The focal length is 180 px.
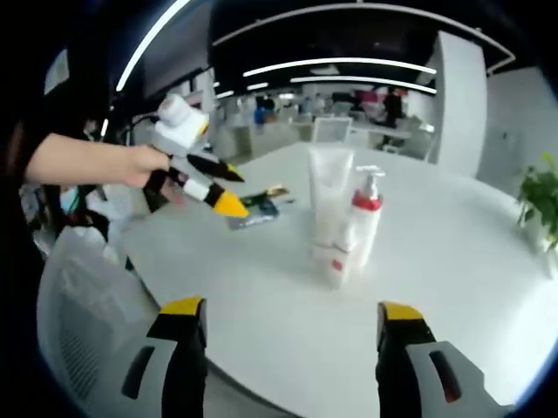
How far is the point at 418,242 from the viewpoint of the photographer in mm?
318

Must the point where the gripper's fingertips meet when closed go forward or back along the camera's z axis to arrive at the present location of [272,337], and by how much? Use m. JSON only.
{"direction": "forward", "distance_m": 0.071}

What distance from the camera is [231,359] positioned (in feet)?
0.558

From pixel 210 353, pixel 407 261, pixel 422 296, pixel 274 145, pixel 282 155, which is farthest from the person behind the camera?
pixel 274 145

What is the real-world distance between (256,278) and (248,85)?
4.797 metres

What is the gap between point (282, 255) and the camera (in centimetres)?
32.4

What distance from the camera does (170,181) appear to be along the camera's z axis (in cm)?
23.7

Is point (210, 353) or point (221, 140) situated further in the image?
point (221, 140)

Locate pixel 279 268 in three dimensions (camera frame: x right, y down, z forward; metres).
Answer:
(-0.018, 0.084, 0.298)

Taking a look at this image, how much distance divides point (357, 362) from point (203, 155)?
0.375 meters

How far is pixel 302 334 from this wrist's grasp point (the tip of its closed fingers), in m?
0.118

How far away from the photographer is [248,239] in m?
0.364

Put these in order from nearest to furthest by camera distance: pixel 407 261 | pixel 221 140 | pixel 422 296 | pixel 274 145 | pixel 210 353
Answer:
pixel 210 353 < pixel 422 296 < pixel 407 261 < pixel 274 145 < pixel 221 140

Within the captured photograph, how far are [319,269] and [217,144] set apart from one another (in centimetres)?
382.4

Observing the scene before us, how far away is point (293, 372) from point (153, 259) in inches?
13.97

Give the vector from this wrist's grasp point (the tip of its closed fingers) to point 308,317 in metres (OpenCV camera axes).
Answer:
(0.013, 0.078, 0.093)

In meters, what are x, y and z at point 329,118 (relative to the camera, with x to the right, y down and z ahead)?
(0.386, -0.985, 1.622)

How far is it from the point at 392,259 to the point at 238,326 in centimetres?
27.6

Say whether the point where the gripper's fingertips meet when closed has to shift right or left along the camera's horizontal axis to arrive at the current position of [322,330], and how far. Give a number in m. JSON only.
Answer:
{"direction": "right", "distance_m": 0.029}

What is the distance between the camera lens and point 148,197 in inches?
53.26

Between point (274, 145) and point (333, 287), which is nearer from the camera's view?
point (333, 287)

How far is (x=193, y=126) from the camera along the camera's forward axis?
0.644 feet

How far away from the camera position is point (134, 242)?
1.209 feet

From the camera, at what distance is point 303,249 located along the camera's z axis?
1.094 ft

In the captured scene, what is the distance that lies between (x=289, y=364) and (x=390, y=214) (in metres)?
0.390

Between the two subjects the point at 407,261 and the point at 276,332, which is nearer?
the point at 276,332

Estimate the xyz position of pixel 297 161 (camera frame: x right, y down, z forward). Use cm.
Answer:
(3.3, -24.9, 79.0)
